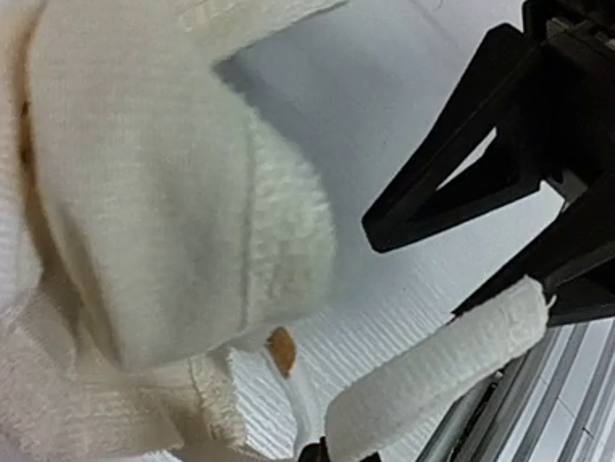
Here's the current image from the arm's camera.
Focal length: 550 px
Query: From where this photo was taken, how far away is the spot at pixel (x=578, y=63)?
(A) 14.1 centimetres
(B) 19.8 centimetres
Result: A
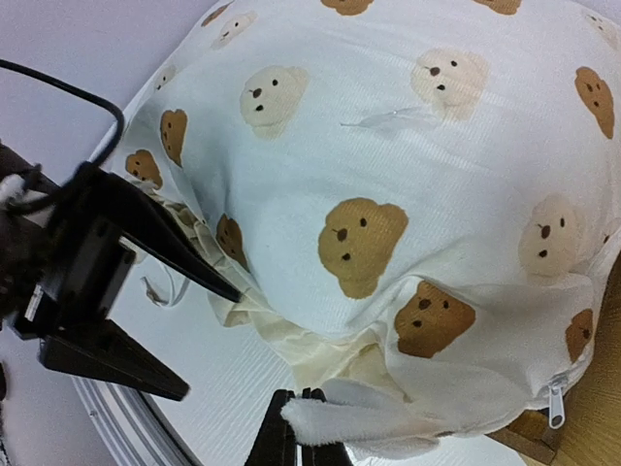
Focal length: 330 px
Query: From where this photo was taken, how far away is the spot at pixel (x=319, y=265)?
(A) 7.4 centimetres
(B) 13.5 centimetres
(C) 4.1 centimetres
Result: B
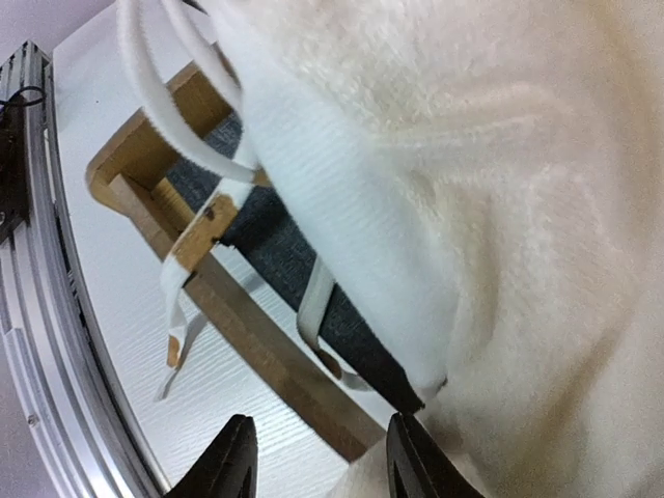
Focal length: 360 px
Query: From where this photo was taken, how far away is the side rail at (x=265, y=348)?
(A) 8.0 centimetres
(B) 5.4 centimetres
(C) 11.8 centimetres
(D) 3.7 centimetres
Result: C
